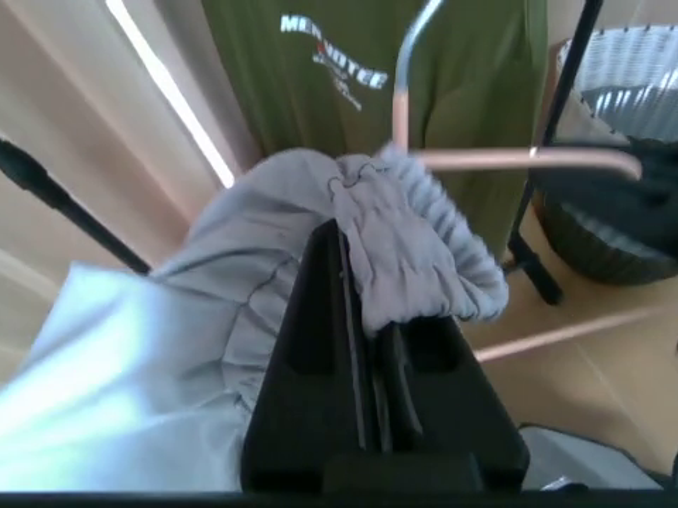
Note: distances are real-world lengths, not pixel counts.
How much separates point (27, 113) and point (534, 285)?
110.6cm

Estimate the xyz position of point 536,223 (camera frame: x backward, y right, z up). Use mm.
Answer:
(-1219, 518, 81)

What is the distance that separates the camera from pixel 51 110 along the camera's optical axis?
2.081ft

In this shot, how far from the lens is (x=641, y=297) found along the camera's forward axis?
110.6 centimetres

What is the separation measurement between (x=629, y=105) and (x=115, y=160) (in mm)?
1031

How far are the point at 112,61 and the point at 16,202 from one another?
0.33 metres

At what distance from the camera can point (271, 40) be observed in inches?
21.82

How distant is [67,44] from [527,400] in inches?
43.19

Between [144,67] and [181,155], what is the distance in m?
0.20

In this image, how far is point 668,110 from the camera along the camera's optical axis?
97.7 centimetres

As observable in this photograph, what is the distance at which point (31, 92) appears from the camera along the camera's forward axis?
0.60m

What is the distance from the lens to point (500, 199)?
1.686 feet

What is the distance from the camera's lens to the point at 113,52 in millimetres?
576

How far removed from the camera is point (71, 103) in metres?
0.66

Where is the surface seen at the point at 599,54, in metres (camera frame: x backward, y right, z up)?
(-0.863, 0.488, 0.376)

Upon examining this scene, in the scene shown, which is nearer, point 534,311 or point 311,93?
point 311,93

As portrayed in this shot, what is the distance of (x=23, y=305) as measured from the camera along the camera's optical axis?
3.053ft

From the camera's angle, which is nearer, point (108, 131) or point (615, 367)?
point (108, 131)

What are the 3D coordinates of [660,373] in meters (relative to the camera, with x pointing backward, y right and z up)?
(-1.032, 0.716, -0.267)

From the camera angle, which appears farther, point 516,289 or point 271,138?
point 516,289

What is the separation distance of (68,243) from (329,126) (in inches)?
23.50
